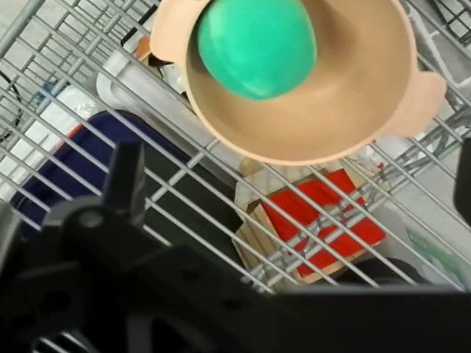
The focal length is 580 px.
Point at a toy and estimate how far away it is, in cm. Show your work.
Pixel: (257, 40)
Edge pixels: (214, 1), (303, 81)
Apparent size = sqrt((303 - 214)^2 + (81 - 1)^2) = 120 px
Physical size ≈ 5.8 cm
Depth = focal length * physical size / apparent size = 580 * 5.8 / 120 = 28.0 cm
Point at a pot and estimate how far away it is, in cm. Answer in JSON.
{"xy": [357, 68], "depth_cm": 28.9}
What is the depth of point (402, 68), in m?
0.266
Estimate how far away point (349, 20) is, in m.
0.288
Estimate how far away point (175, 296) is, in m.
0.087
